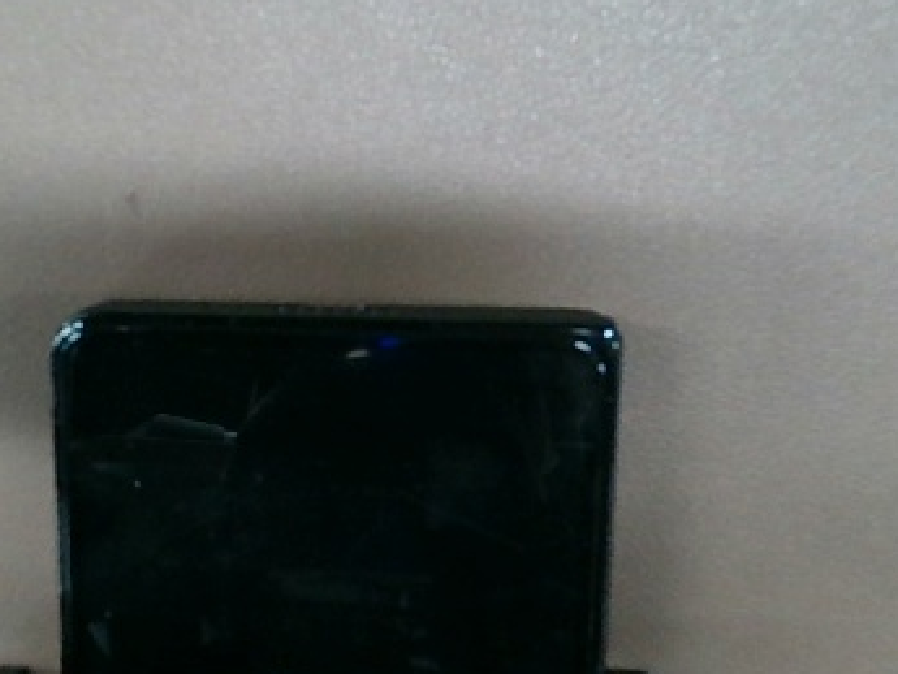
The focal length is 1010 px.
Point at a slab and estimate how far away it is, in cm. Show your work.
Pixel: (334, 516)
Edge pixels: (61, 616), (605, 616)
Span in pixels = 605 − 61 = 544 px
True span ≈ 6.9 cm
Distance = focal length × true span ÷ span in pixels = 1010 × 6.9 ÷ 544 = 12.8 cm
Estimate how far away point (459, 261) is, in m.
0.13
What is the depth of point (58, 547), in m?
0.13
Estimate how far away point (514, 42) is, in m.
0.12
